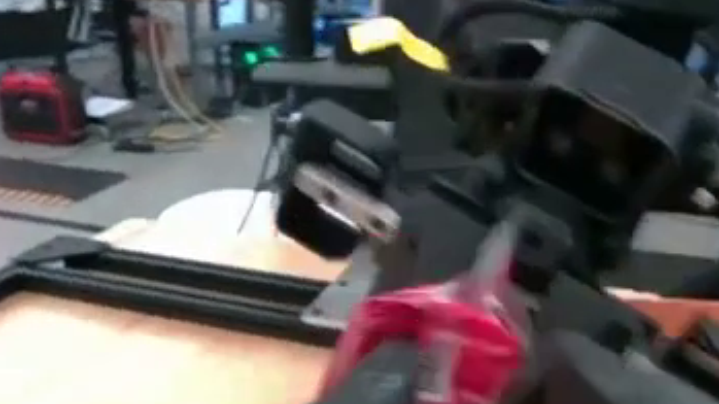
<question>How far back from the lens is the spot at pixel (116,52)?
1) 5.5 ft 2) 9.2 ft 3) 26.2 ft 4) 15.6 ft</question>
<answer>4</answer>
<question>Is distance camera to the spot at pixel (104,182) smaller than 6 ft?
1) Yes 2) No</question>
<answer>2</answer>
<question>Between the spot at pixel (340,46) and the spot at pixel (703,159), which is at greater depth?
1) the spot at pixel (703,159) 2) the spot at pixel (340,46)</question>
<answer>2</answer>
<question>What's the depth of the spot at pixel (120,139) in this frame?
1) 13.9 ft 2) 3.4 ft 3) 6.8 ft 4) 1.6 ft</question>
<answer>1</answer>
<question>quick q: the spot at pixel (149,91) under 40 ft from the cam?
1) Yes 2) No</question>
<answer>1</answer>
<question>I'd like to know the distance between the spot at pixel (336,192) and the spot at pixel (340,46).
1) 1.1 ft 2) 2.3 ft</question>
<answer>2</answer>
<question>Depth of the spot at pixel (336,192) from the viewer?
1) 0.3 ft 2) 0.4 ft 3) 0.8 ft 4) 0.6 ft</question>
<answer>3</answer>
